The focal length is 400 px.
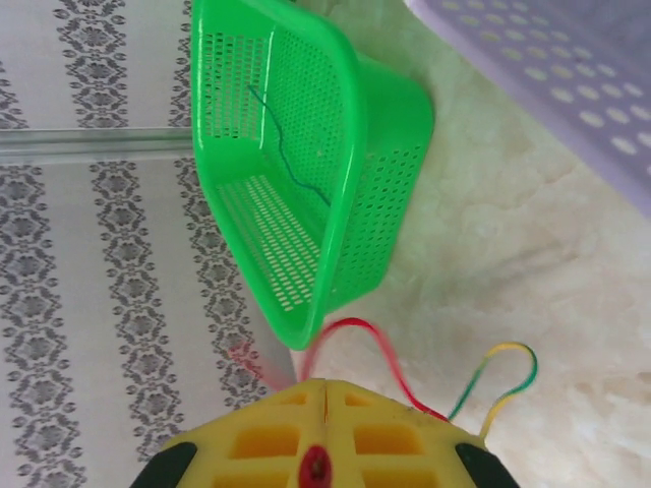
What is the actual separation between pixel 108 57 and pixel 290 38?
24.4 centimetres

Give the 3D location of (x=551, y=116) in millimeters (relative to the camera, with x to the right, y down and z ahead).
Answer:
(78, -46, 137)

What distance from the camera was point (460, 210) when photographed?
0.286 metres

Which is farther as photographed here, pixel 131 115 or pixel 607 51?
pixel 131 115

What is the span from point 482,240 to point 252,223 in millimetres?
293

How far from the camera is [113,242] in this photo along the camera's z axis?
0.633 metres

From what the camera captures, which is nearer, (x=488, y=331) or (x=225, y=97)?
(x=488, y=331)

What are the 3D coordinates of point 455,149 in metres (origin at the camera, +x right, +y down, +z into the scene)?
(0.091, -0.069, 0.281)

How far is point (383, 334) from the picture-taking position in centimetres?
39.5

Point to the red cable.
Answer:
[352, 322]

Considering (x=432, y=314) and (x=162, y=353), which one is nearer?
(x=432, y=314)

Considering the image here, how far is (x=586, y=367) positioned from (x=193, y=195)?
63.8cm

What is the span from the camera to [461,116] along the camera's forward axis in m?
0.272

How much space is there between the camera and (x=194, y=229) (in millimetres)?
693

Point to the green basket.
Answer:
[336,153]

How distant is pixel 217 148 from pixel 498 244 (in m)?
0.418

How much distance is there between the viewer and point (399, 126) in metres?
0.263

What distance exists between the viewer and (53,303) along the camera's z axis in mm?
575

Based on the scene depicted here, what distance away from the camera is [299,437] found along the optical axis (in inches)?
2.64
